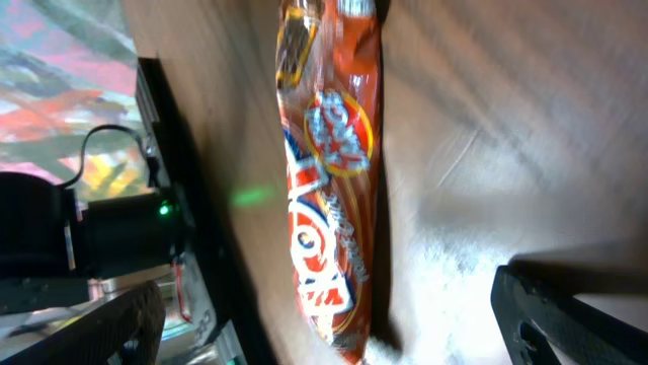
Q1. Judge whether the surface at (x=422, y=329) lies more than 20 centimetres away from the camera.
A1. No.

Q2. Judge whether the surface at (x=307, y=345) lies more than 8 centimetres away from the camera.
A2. Yes.

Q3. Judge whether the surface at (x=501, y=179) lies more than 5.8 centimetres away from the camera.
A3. Yes.

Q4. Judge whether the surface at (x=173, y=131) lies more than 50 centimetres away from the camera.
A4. No.

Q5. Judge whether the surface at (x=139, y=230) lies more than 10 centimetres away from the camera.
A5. Yes.

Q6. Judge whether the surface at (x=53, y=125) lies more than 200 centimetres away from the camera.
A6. No.

